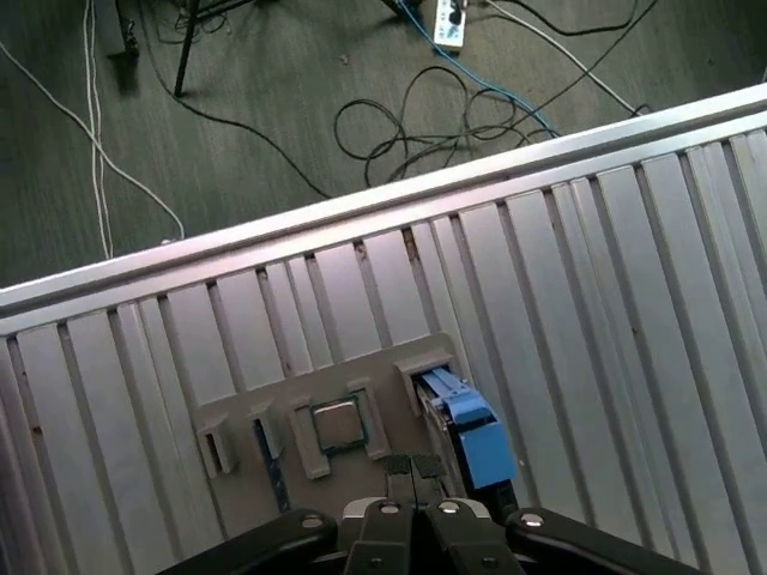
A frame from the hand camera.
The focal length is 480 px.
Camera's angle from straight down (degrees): 4 degrees
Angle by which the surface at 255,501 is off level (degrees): 8 degrees
